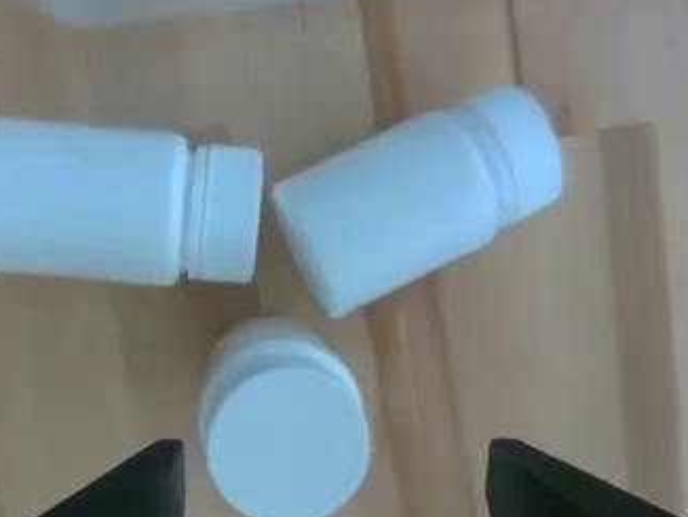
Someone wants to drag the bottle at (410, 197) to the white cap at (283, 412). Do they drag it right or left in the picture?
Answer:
Left
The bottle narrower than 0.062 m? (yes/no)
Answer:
Yes
